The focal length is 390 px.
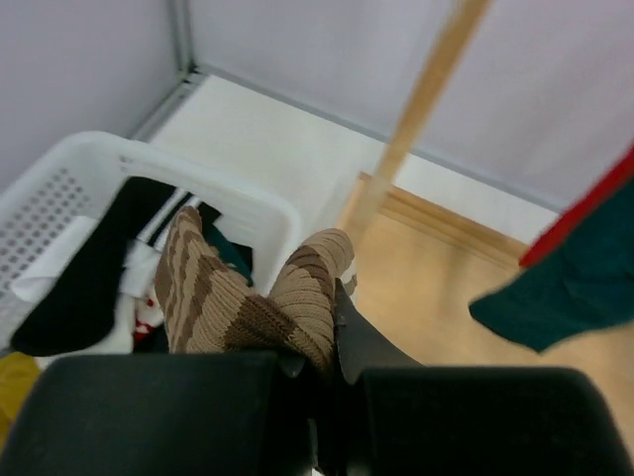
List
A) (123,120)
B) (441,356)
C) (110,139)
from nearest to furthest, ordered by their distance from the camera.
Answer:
1. (110,139)
2. (441,356)
3. (123,120)

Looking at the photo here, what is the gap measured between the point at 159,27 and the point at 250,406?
0.680 metres

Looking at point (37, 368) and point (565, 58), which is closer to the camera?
point (37, 368)

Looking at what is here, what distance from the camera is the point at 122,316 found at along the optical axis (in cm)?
34.3

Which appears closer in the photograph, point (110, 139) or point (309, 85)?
point (110, 139)

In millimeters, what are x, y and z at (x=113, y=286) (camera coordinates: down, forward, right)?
(43, 350, -190)

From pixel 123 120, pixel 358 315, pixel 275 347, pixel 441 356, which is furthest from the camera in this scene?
pixel 123 120

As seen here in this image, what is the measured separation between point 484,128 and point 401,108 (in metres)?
0.130

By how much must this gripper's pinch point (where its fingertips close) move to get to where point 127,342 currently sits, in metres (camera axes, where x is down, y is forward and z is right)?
(0.070, 0.180, -0.168)

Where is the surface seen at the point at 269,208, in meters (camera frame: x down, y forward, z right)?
(-0.031, 0.405, -0.054)

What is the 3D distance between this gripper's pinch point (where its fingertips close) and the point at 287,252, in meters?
0.228

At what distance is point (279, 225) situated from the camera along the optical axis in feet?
1.330

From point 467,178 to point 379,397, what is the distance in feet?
2.129

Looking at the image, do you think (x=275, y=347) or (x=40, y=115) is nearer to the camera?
(x=275, y=347)

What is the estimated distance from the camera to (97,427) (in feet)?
0.102

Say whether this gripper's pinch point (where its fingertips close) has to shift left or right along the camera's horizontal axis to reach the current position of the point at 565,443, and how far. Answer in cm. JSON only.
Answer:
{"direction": "right", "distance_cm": 1.8}

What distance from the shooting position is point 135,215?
1.270ft

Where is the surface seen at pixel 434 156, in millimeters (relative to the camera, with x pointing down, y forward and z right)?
(-138, 648, 188)

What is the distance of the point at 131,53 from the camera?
540 millimetres

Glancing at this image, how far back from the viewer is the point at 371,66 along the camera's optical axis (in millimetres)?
570

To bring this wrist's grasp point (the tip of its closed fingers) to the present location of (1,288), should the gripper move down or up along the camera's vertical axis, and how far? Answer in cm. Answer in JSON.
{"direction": "down", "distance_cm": 2.7}

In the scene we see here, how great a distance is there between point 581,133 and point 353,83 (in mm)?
338

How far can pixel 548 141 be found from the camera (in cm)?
56.9

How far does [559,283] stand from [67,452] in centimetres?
30.4

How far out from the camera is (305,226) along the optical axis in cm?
51.9

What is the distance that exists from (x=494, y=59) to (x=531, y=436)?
578 mm

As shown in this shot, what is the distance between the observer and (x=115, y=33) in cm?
49.9
